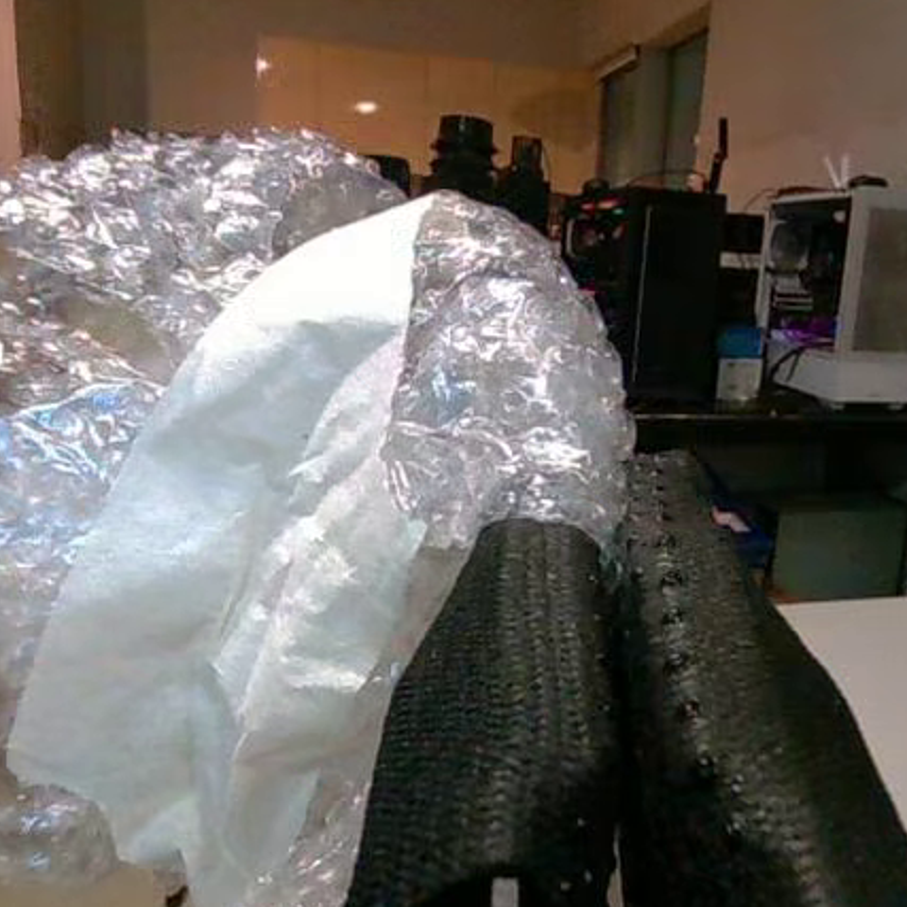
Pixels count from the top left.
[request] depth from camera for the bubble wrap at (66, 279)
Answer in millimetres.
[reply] 127
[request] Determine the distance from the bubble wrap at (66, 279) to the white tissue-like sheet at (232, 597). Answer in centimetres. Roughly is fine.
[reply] 6
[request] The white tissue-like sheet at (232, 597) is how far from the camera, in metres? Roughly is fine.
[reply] 0.11
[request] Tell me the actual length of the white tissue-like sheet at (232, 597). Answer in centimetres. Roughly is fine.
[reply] 10
